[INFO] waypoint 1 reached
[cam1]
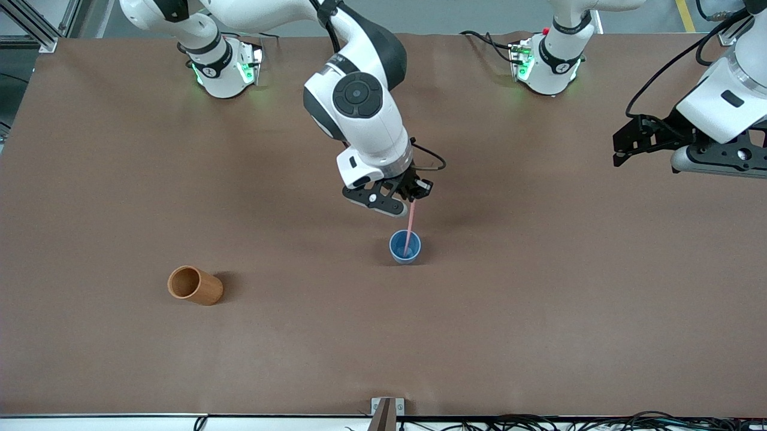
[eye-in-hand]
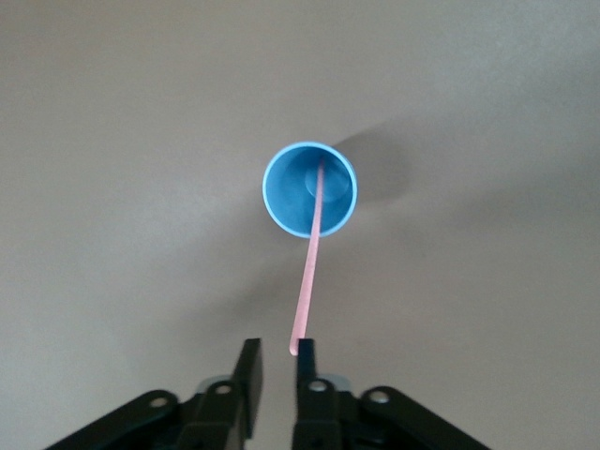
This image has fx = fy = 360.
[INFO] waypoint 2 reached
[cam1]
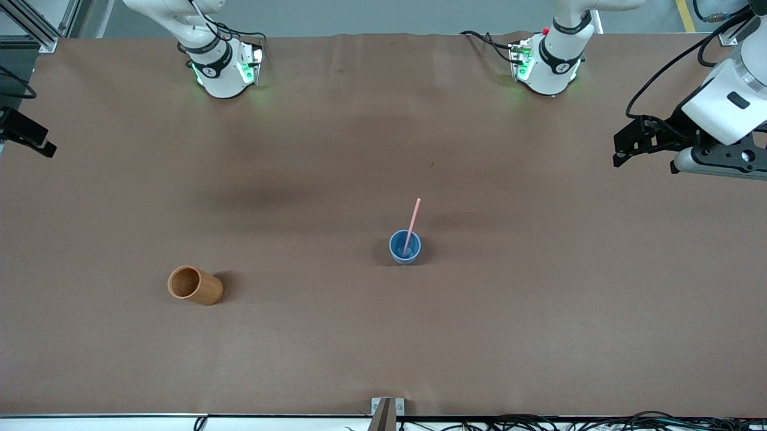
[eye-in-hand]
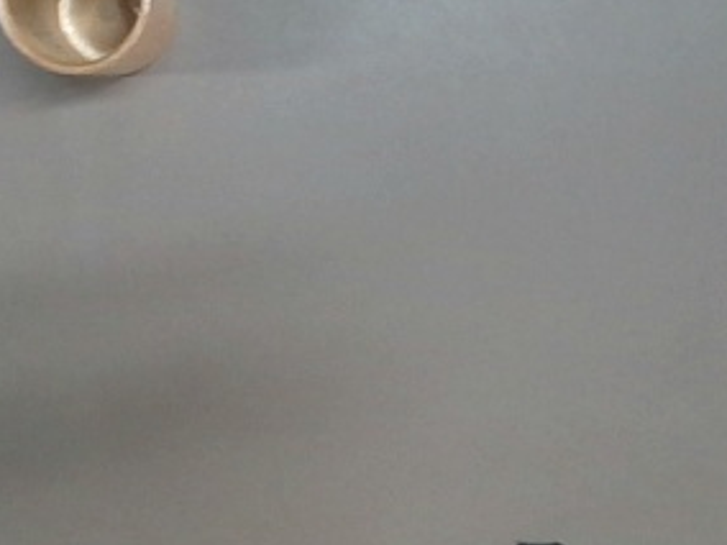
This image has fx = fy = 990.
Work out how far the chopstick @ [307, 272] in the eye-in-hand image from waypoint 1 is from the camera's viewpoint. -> 0.235 meters
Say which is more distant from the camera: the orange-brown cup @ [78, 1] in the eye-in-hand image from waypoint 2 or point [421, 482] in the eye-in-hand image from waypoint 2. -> Point [421, 482] in the eye-in-hand image from waypoint 2
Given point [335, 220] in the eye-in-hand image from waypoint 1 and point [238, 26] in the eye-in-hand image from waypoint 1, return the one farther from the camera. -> Point [238, 26] in the eye-in-hand image from waypoint 1
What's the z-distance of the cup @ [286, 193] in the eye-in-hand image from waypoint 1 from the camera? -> 0.349 meters
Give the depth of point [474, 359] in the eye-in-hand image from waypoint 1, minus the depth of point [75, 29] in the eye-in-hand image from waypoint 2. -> -0.189 meters
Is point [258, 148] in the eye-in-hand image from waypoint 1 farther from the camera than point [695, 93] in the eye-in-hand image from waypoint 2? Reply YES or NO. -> NO
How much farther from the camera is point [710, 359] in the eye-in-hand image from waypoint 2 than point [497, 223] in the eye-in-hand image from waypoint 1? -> 0.311 meters
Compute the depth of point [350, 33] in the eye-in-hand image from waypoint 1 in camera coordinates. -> 0.358 meters
